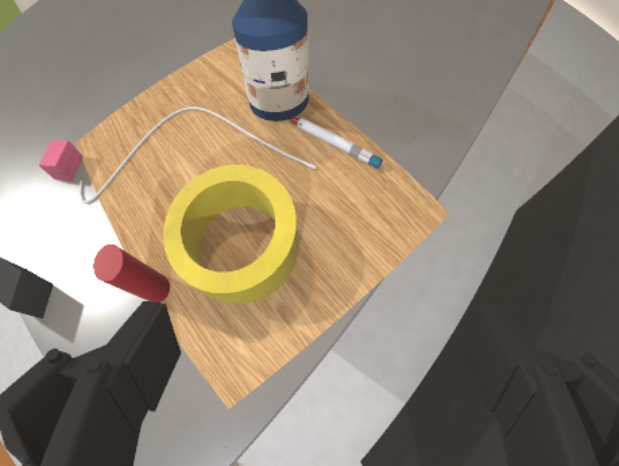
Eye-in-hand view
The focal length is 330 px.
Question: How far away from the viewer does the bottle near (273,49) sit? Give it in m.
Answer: 0.249 metres

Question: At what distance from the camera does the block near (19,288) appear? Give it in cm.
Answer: 22.6 centimetres

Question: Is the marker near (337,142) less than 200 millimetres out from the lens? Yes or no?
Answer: No

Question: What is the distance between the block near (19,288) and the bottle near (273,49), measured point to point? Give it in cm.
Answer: 32.8 centimetres

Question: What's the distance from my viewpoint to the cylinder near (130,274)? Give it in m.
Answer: 0.208 metres

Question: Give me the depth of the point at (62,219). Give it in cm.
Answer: 30.3 centimetres

